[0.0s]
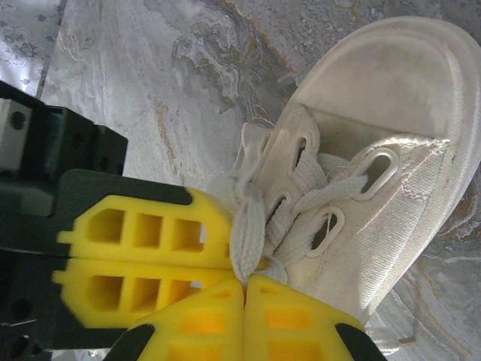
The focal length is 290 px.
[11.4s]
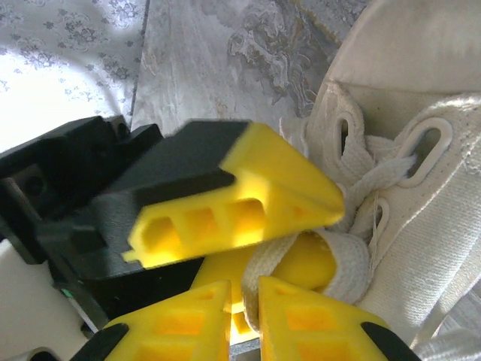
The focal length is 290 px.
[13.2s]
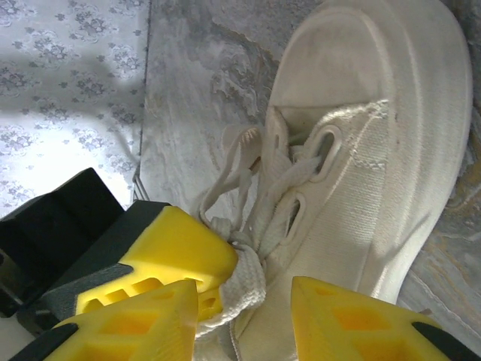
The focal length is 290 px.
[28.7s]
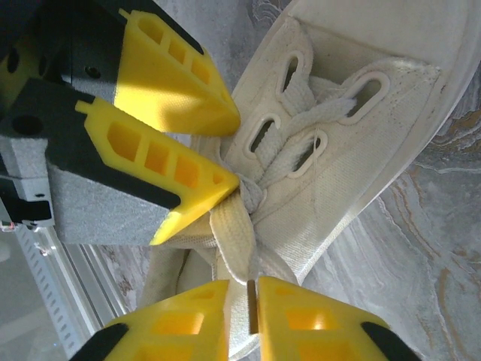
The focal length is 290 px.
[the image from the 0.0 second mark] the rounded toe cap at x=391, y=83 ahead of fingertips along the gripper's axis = 5cm.
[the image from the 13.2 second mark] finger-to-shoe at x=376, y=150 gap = 7cm.
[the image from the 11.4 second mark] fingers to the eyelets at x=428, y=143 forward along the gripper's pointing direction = 2cm.
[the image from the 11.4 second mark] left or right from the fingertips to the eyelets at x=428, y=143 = Right.
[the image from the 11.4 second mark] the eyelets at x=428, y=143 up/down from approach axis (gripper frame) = 4cm up.
